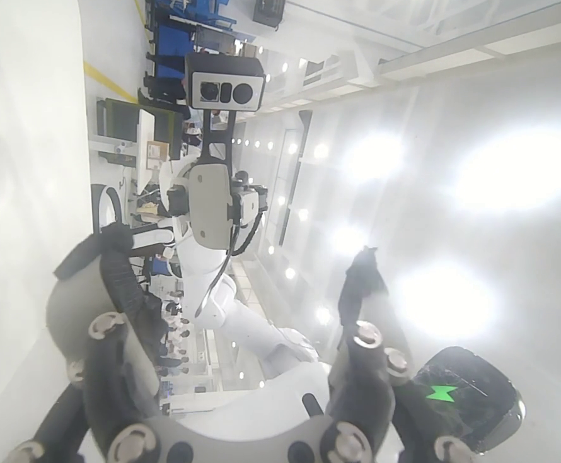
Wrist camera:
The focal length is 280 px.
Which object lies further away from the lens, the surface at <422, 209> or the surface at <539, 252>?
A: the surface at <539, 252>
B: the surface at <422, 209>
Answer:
B
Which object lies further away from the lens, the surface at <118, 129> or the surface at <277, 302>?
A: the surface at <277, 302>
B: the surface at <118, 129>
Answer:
A
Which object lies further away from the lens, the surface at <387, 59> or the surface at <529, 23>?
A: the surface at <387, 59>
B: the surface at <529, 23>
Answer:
A
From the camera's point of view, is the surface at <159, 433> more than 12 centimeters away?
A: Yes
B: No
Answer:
B
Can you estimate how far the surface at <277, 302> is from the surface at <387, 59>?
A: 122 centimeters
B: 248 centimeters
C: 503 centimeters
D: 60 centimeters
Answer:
C
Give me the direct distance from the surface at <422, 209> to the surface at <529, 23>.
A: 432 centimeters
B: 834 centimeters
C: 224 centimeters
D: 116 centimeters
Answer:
C
